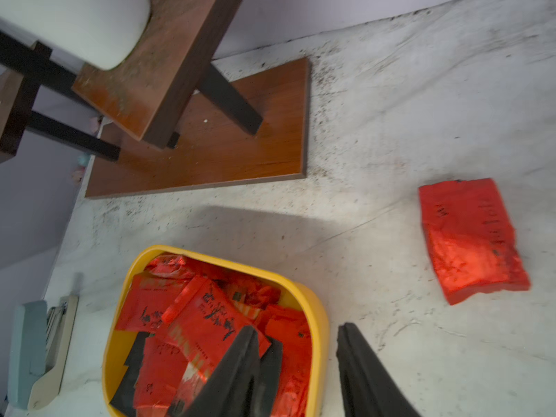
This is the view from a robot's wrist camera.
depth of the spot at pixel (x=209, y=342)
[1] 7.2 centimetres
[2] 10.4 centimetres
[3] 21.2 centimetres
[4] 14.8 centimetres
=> 3
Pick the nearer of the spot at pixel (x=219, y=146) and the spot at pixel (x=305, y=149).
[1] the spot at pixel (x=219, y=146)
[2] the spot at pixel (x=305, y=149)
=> 2
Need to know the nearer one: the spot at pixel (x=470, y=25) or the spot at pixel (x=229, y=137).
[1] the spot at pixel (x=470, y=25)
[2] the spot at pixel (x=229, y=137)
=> 1
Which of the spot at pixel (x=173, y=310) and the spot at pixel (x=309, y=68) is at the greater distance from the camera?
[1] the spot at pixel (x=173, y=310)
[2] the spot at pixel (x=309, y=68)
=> 2
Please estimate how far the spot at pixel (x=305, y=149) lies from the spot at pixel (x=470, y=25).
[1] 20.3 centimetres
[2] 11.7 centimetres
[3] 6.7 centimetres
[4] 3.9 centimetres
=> 1
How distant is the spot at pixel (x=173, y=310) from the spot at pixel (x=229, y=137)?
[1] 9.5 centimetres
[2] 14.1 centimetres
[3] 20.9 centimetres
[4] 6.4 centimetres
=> 3
